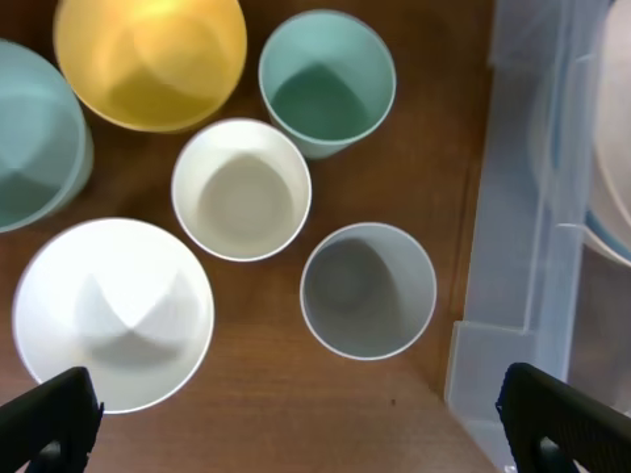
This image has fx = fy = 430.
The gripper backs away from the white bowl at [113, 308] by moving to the right.
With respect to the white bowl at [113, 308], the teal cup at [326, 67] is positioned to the right in the frame.
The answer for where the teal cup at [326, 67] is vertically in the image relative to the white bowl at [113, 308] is up.
